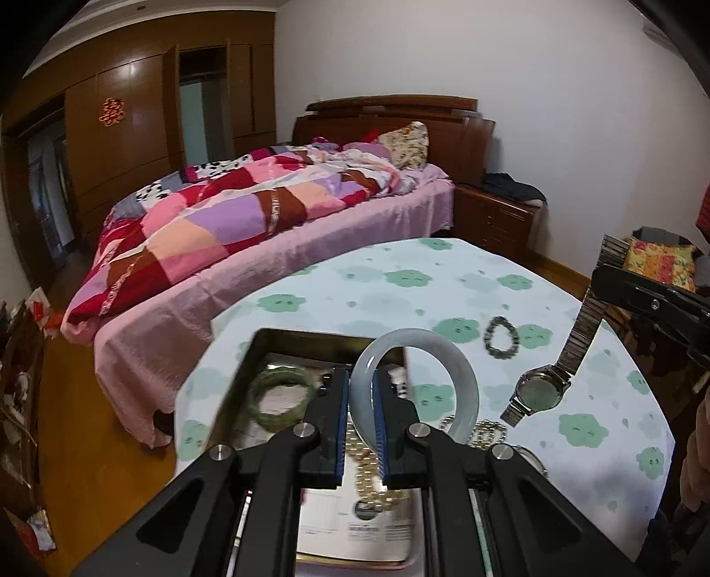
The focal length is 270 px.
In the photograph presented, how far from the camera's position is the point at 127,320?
548mm

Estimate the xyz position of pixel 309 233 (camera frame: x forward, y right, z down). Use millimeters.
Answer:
(946, -172, -261)

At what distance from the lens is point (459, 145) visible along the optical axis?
1.445m

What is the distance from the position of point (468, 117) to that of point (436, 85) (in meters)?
0.452

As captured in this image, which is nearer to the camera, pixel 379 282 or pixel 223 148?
pixel 379 282

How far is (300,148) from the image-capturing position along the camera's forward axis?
1601 mm

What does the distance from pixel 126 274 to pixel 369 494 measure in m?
0.826

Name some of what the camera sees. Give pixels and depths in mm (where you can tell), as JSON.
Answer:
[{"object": "white bangle", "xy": [443, 355]}, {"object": "metal tin", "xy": [261, 345], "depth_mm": 267}, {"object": "watch", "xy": [539, 392], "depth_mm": 118}]

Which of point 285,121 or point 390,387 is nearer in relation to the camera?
point 390,387

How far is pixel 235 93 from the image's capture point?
86.21 inches

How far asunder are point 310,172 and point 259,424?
4.024 feet

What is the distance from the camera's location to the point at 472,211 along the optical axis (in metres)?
1.487

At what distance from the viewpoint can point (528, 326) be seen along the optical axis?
12.73 inches

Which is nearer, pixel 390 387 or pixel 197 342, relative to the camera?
pixel 390 387

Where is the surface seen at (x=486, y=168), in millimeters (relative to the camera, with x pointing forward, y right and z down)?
(1459, 823, -882)

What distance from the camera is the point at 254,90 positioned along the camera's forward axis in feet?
7.734

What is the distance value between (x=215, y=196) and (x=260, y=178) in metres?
0.252

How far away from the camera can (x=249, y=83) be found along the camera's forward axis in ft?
7.376
